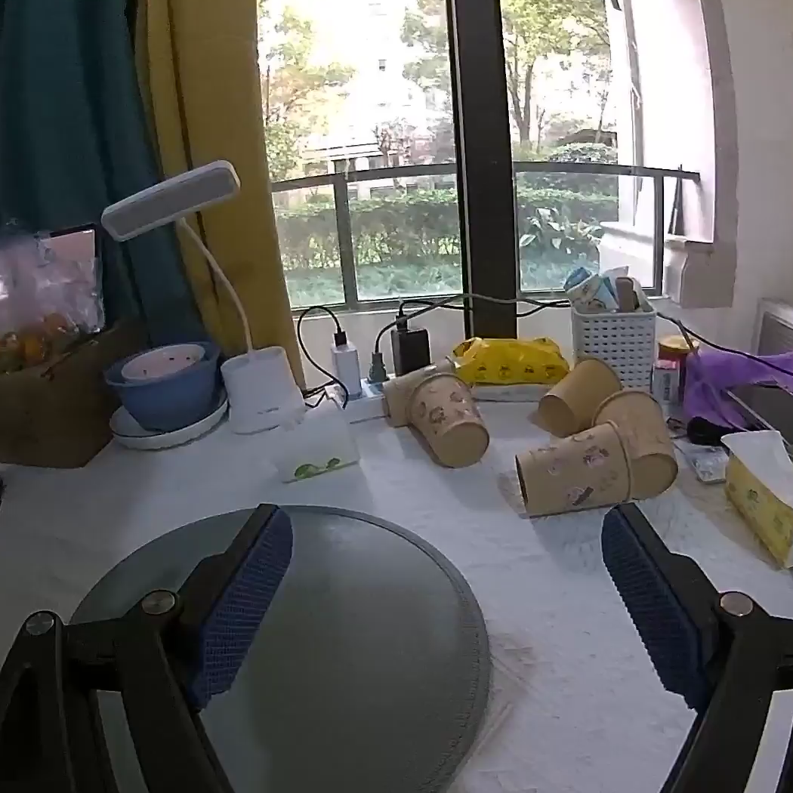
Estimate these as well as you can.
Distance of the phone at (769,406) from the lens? around 40.6 cm
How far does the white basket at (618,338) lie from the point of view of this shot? around 51.7 cm
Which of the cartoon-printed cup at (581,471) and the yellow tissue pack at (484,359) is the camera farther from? the yellow tissue pack
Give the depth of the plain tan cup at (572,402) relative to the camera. around 46.6 cm
